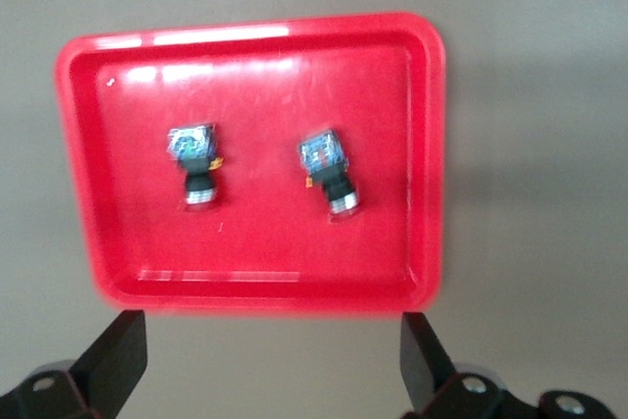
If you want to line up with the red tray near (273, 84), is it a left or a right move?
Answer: left
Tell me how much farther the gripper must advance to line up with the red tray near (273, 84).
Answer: 23.6 cm
